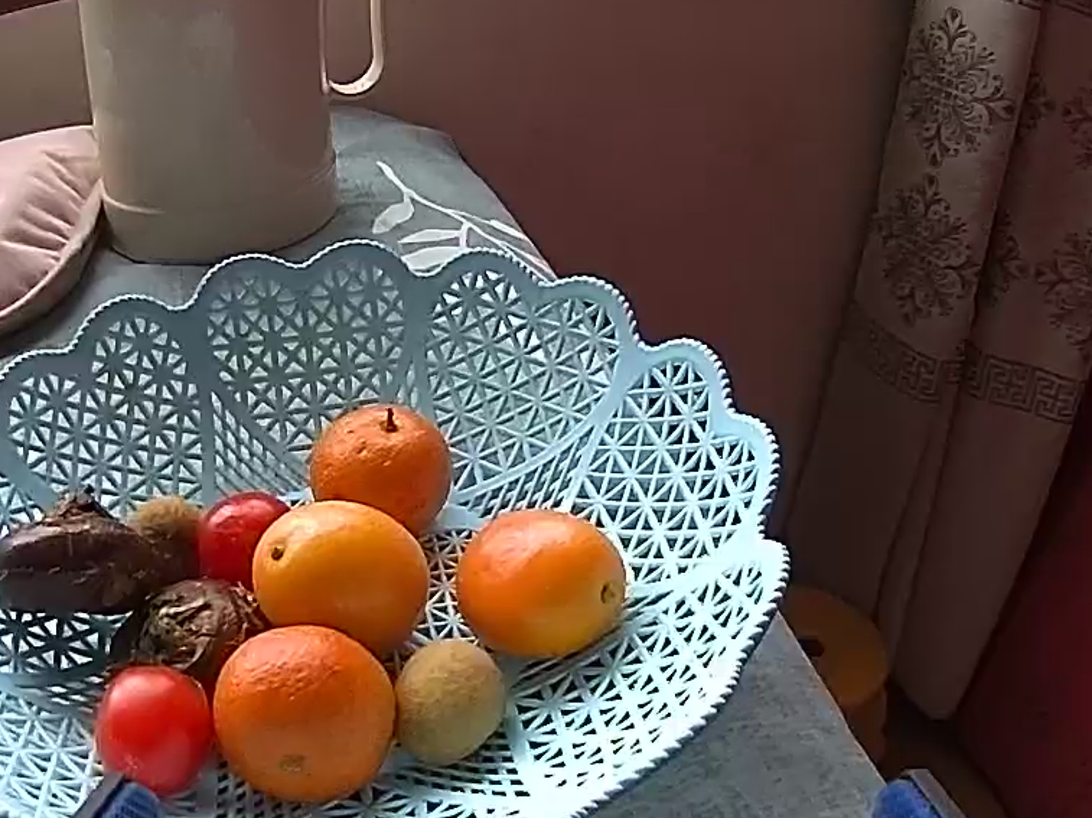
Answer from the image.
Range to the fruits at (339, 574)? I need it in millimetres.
198 mm

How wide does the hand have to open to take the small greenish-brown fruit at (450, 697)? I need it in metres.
0.024 m

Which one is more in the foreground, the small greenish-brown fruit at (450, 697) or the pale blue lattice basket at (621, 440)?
The small greenish-brown fruit

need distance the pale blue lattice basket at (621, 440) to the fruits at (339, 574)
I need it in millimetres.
96 mm

